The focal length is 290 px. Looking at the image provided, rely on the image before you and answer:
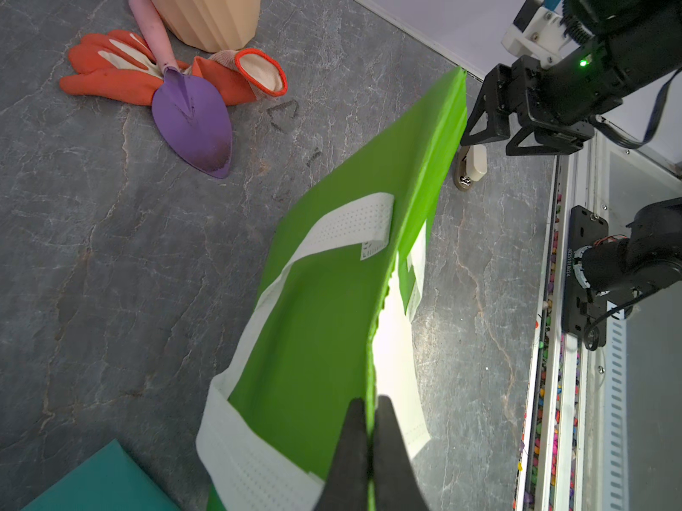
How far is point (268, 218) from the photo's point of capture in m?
0.325

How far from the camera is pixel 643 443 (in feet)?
1.190

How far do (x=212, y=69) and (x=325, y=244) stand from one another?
292 millimetres

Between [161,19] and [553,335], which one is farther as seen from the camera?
[553,335]

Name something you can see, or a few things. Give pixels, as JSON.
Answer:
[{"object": "receipt", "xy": [397, 354]}]

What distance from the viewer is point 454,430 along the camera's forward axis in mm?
314

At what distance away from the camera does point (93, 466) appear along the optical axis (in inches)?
9.13

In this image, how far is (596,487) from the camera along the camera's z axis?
0.334 m

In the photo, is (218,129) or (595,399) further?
(595,399)

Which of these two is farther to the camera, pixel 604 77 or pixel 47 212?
pixel 47 212

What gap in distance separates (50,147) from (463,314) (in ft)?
1.525

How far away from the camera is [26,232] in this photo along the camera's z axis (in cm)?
27.6

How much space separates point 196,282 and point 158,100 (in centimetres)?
18.2

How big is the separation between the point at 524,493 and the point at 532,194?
37.6 cm

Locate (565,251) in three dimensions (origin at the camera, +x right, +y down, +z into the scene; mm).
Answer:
(343, -7, 411)

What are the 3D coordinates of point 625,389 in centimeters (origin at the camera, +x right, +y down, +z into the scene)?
(40.5, 17.8, 37.8)

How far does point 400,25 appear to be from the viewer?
455 millimetres

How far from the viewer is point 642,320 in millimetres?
415
